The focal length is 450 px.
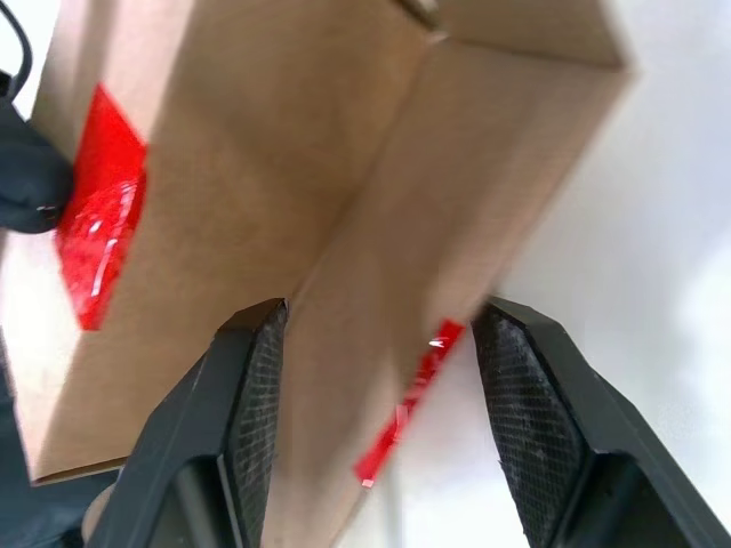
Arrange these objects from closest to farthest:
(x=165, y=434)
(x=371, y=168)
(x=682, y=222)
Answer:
(x=165, y=434) → (x=682, y=222) → (x=371, y=168)

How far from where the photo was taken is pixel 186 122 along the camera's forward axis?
0.08 meters

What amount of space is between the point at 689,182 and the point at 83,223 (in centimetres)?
12.0

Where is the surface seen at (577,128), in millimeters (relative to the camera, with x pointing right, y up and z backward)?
(38, 24, -76)

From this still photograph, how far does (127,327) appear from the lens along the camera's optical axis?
0.10 m

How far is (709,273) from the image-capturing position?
0.08 metres

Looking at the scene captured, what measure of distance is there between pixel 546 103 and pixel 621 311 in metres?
0.04

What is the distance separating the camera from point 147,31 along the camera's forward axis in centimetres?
8.1

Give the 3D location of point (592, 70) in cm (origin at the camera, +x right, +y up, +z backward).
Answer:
(3.8, 3.3, -7.3)

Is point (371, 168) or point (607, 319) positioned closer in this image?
point (607, 319)

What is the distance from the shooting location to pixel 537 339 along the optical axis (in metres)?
0.07

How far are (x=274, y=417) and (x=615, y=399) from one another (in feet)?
0.18

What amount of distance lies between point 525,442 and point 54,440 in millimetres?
105

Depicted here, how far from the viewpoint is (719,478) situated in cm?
7.9

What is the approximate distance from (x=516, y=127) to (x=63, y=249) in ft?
0.33

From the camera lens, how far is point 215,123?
0.270 ft

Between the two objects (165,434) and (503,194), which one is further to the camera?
(503,194)

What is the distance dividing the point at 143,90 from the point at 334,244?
0.197ft

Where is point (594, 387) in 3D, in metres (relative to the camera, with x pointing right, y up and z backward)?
(0.034, -0.017, -0.064)

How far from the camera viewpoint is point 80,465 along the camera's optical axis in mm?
113

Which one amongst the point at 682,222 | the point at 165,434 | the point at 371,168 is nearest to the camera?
the point at 165,434

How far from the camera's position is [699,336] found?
0.08m

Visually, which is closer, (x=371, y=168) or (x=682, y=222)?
(x=682, y=222)
